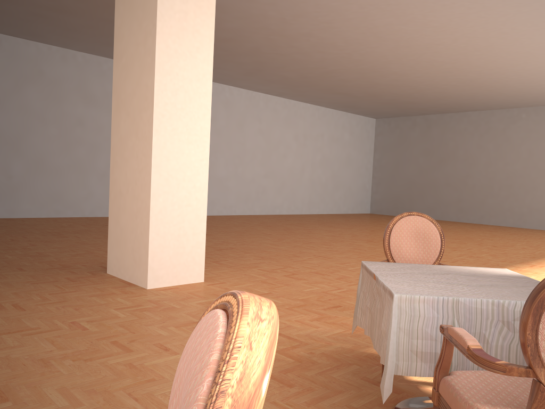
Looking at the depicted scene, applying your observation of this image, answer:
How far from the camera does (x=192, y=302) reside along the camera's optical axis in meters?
4.12

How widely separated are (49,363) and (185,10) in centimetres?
342

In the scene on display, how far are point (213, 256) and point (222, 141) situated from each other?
8338 millimetres

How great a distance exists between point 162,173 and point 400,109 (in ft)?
47.0

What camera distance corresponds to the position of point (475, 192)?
16.9 metres

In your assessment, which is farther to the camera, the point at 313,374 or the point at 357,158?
the point at 357,158

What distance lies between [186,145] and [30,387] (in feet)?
9.27

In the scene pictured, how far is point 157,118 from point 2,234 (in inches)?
198

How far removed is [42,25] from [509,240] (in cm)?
1128

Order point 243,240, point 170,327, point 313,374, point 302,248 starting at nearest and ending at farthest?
point 313,374 < point 170,327 < point 302,248 < point 243,240

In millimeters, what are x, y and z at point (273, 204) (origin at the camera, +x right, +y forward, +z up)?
(27, 16187, 206)

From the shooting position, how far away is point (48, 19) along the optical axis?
29.9ft

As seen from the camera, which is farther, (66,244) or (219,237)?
(219,237)

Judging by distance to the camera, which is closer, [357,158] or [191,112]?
[191,112]

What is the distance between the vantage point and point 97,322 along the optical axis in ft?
11.2

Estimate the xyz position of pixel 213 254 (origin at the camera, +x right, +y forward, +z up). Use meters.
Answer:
(-0.86, 6.86, -0.64)

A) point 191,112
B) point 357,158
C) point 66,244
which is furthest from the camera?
point 357,158

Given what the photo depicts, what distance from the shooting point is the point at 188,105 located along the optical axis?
15.3 feet

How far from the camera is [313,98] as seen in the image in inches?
626

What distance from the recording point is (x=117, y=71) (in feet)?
16.3

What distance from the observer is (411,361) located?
69.9 inches

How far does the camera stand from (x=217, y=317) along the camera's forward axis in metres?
0.57

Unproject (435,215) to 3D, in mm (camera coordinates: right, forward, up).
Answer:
(6212, 17972, -217)
